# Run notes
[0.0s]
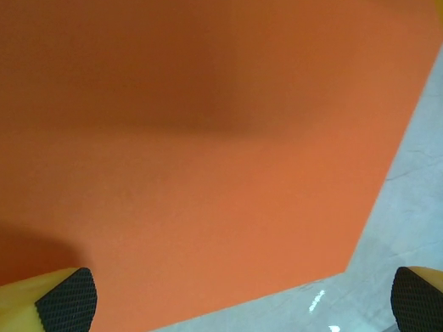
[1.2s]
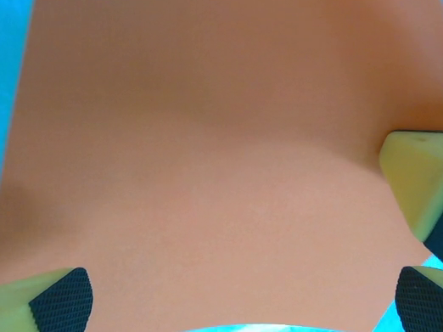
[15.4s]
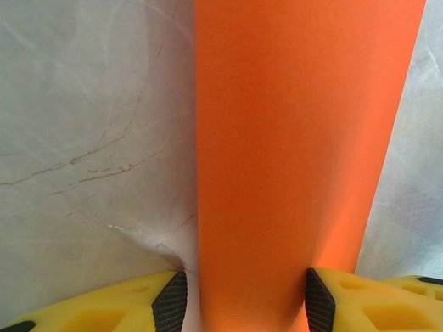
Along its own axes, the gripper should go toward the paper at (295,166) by 0.5 inches right and 1.3 inches up.
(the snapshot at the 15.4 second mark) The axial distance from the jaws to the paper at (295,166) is 0.4 inches.
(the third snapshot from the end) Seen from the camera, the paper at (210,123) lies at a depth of 4.1 inches.
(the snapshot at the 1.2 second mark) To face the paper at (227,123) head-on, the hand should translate 0.2 inches left and 1.1 inches up.
